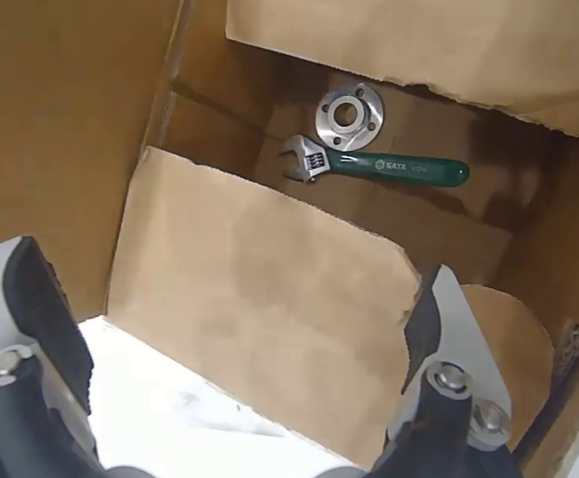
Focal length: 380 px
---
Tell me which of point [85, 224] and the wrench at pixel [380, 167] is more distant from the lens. The wrench at pixel [380, 167]
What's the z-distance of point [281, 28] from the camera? Roughly 9.3 inches
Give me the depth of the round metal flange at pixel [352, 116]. Roughly 13.2 inches
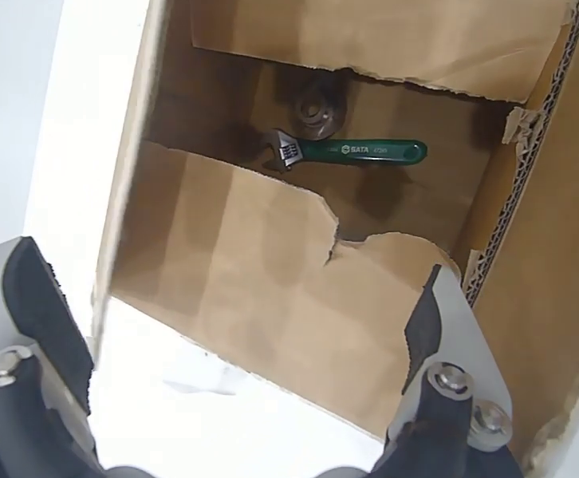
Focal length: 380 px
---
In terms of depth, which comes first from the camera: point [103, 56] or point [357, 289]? Point [357, 289]
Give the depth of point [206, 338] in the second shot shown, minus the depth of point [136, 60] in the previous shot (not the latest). 1.5 inches
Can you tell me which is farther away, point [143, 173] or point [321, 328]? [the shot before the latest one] Point [143, 173]
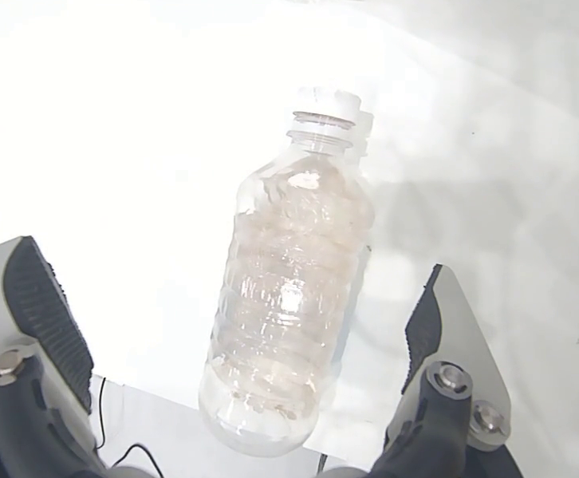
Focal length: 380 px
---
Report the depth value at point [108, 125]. Roughly 9.2 inches
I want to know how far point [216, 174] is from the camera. Roughly 8.8 inches
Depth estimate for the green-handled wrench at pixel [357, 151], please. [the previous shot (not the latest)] Roughly 13.6 inches
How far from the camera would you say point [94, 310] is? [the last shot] Roughly 10.4 inches
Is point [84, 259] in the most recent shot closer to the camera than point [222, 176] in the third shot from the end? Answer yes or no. No
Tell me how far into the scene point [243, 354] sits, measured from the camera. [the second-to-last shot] Roughly 9.4 inches
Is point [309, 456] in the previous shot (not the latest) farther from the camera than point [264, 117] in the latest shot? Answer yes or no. Yes
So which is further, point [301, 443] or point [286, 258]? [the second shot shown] Point [301, 443]
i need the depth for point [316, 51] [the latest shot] Roughly 8.1 inches
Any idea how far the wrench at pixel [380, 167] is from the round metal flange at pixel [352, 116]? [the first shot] Roughly 2.0 inches
